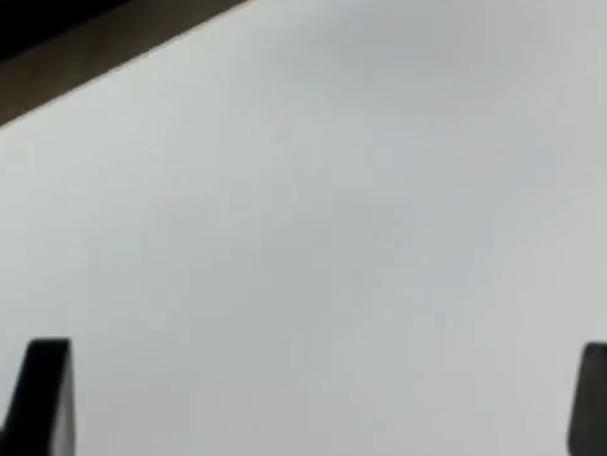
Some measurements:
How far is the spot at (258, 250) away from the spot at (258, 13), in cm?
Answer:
around 14.8 cm
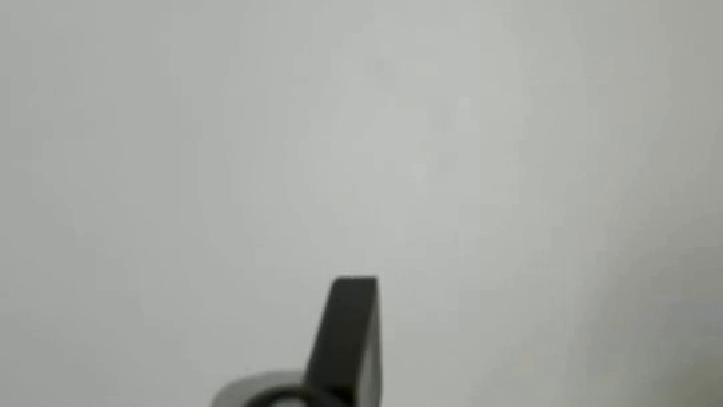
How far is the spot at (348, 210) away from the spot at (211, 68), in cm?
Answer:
around 7.4 cm
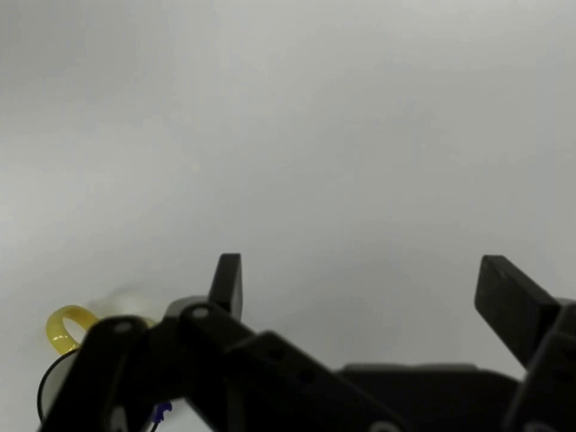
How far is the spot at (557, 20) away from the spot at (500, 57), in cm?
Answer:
around 6.2 cm
